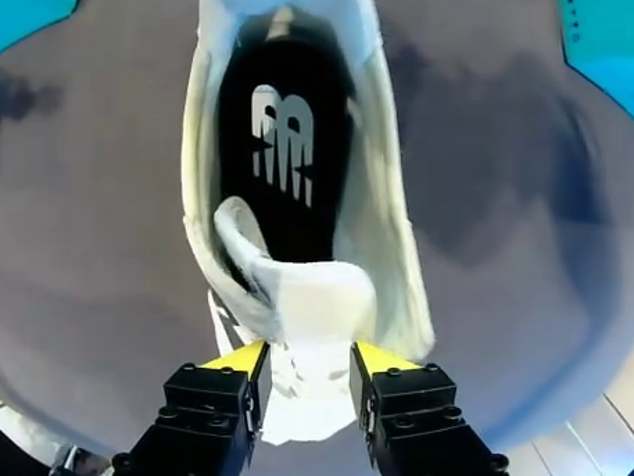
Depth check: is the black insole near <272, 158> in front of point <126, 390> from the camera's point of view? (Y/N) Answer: Y
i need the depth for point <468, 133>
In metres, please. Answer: 0.173m
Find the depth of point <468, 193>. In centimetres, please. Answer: 18.9cm
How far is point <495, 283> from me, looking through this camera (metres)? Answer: 0.220m
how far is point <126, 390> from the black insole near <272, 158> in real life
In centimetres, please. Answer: 29.7cm
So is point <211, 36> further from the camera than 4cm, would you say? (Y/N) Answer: Y
